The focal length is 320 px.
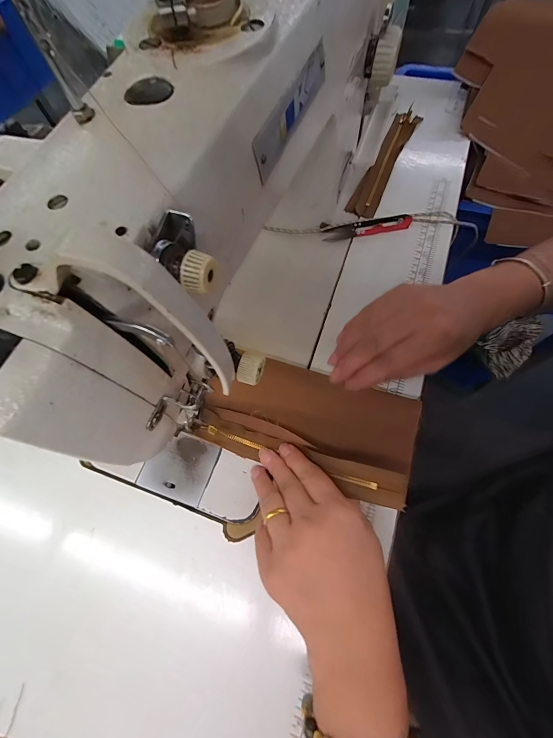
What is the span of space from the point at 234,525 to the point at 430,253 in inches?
14.23

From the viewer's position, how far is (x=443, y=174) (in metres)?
0.44

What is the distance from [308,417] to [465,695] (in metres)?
0.33

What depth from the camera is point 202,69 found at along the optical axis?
0.476ft

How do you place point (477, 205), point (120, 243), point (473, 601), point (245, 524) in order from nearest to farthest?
point (120, 243) < point (245, 524) < point (473, 601) < point (477, 205)

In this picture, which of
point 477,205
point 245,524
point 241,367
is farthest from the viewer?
point 477,205

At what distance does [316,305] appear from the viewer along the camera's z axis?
35.5 cm

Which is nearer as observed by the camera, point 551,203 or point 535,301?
point 535,301

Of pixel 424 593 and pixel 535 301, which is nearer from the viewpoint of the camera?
pixel 535 301

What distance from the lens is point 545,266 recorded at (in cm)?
28.9

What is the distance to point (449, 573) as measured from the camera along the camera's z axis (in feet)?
1.25

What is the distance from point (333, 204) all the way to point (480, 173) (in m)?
0.24

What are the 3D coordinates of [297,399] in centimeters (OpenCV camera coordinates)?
(2.0, 3.0, 31.2)

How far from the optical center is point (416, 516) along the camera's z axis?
1.386 ft

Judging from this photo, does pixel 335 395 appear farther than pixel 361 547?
Yes

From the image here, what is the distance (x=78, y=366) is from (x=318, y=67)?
8.99 inches

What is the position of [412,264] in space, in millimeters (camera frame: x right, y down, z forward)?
(158, -121, 366)

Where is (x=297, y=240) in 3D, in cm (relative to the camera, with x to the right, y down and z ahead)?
(2.5, -15.7, 38.7)

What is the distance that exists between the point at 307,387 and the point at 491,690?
361mm

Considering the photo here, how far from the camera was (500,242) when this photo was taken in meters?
0.48

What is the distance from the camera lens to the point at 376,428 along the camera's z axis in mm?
293

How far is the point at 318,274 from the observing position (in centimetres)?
36.9

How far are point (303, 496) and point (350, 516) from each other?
0.123 feet
